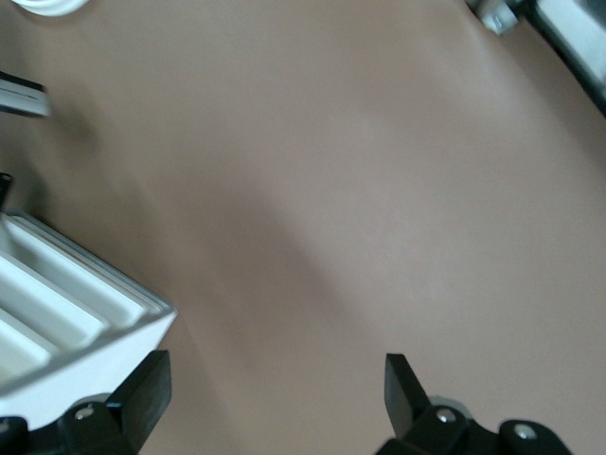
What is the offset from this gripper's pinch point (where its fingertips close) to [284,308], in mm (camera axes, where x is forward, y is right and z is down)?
(326, -17, 46)

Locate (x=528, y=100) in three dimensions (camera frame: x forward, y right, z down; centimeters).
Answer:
(45.8, 28.2, -16.3)

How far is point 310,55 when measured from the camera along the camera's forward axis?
0.483m

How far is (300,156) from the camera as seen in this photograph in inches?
19.12

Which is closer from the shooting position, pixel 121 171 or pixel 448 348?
pixel 448 348

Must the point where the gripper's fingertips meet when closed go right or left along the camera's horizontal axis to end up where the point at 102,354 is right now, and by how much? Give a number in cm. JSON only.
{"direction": "left", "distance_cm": 17.5}

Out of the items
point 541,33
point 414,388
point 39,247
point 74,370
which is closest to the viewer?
point 414,388

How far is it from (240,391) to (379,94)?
0.438m

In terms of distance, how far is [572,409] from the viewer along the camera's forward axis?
457 mm

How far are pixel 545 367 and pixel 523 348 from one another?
1.43 inches

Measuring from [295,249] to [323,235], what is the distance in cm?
4.1

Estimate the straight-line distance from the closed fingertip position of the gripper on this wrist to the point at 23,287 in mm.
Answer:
329

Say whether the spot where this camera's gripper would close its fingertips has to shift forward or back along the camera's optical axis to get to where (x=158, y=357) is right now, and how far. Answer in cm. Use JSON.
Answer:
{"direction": "back", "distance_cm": 2.4}

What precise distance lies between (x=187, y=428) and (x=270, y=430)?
116mm

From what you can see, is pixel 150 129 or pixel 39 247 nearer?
pixel 39 247

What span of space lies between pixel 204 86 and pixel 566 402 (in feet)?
2.045

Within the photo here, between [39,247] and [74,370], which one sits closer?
[74,370]

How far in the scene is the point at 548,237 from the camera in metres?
0.458

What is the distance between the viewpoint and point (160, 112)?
502 millimetres

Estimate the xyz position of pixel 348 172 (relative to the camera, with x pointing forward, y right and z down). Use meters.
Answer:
(0.480, 0.057, -0.074)

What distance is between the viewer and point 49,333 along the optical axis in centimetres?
32.8

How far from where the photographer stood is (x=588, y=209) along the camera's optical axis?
45.3cm

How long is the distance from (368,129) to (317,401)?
1.200 feet

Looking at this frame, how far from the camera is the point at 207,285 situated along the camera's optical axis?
49.8 cm

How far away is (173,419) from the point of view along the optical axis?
50.6cm

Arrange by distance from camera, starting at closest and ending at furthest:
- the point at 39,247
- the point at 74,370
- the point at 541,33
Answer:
the point at 74,370 → the point at 39,247 → the point at 541,33

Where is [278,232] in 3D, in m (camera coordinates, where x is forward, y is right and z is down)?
(0.489, -0.035, 0.005)
